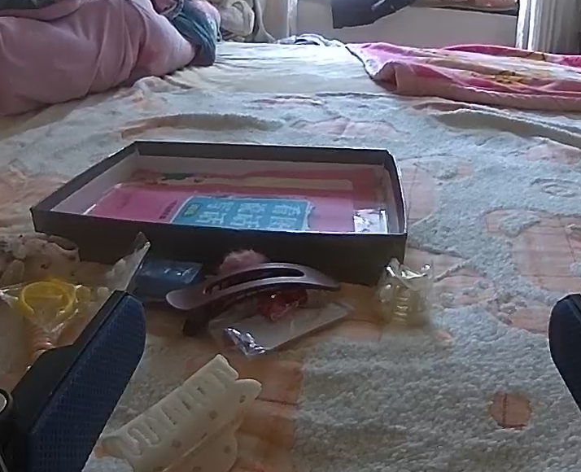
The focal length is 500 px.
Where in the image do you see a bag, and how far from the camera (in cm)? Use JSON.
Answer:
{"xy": [51, 302], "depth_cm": 29.3}

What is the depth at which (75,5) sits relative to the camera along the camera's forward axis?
3.076ft

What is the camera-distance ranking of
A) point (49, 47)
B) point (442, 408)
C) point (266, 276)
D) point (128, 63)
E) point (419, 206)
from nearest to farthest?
1. point (442, 408)
2. point (266, 276)
3. point (419, 206)
4. point (49, 47)
5. point (128, 63)

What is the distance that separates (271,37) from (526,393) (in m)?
2.782

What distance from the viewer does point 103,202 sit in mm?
491

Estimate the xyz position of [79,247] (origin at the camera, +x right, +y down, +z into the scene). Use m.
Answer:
(-0.171, 0.014, 0.380)

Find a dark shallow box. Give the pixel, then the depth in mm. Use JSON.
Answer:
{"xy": [206, 237], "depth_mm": 357}

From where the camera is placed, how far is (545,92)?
3.042 ft

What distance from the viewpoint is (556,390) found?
0.789 ft

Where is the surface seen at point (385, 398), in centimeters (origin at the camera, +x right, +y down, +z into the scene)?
(4.7, 8.5, 24.7)

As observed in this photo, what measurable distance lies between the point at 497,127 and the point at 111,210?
0.610 m

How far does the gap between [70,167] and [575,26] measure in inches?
120.57

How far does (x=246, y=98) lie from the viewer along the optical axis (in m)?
0.949

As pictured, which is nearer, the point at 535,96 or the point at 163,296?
the point at 163,296

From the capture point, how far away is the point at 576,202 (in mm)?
477

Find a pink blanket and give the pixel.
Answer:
(515, 82)

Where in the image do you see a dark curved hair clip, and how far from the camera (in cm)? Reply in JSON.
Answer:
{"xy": [255, 287], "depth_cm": 29.6}

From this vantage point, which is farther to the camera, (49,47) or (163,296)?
(49,47)

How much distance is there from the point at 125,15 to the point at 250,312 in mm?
965

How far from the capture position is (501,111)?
88.6cm

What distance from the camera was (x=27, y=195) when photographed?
0.527 m
